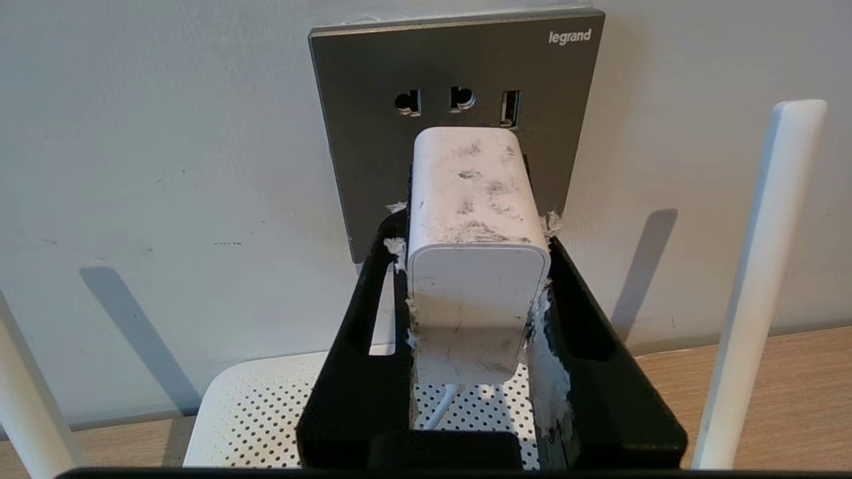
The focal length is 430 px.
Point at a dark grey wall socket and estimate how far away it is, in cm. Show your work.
Location: (495, 70)
Endpoints: (330, 146), (587, 97)
Span in pixels = √((587 − 330)² + (146 − 97)²) = 262 px
Physical span ≈ 8.1 cm
Depth = focal length × physical span / span in pixels = 430 × 8.1 / 262 = 13.3 cm
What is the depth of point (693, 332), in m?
0.238
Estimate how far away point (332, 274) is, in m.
0.183
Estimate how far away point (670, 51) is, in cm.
13.5
